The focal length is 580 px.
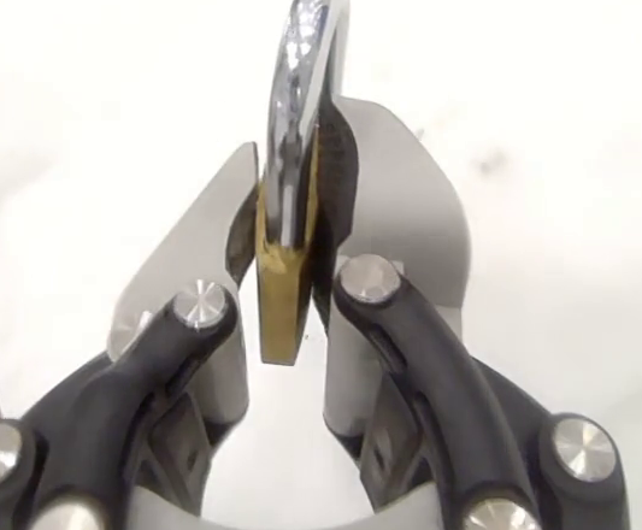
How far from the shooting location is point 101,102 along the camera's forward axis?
279 mm

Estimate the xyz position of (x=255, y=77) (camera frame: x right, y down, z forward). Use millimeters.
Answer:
(-29, -79, 236)

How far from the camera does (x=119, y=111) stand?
0.890 ft

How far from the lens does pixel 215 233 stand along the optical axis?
10.3cm

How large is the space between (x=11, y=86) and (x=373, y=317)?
0.322 metres

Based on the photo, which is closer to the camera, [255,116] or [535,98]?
[535,98]

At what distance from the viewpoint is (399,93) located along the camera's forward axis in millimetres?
204

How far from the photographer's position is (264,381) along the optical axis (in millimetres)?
200

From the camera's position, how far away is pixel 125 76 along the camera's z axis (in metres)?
0.276

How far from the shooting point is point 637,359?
154mm

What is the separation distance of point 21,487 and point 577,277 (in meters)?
0.141

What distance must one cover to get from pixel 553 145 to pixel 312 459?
120 mm

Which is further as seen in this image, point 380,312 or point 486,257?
point 486,257

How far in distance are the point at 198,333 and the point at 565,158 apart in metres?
0.130

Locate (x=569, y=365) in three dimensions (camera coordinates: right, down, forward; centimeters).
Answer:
(6.5, 2.6, 16.1)

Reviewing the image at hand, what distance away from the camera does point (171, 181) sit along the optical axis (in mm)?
242

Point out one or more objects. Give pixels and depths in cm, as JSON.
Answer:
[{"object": "lock", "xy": [277, 276], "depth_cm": 10.8}]

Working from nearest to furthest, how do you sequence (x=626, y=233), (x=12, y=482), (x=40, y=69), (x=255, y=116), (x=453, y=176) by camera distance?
(x=12, y=482), (x=626, y=233), (x=453, y=176), (x=255, y=116), (x=40, y=69)
